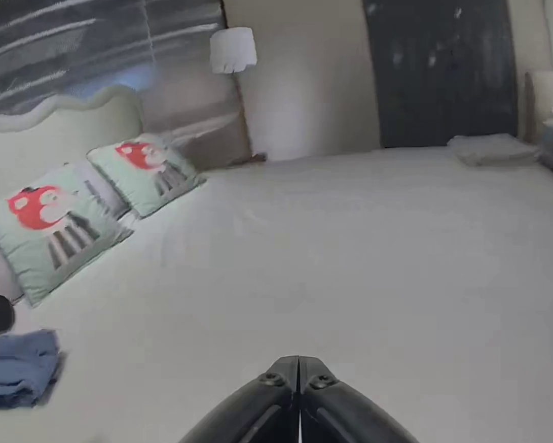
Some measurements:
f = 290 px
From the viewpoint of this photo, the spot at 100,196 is forty-three inches away.
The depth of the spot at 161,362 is fifteen inches.
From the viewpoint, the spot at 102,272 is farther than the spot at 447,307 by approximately fourteen inches.
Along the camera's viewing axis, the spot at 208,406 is twelve inches out.
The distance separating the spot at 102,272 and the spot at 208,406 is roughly twenty-three inches.
